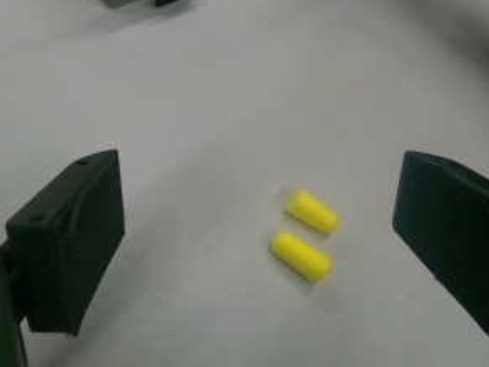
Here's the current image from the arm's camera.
camera-to-yellow foam earplug seen at (311, 262) distance:
15.0 cm
the yellow foam earplug seen at (311, 262) real-world length:
2.5 cm
the yellow foam earplug seen at (311, 262) est. width:
1.1 cm
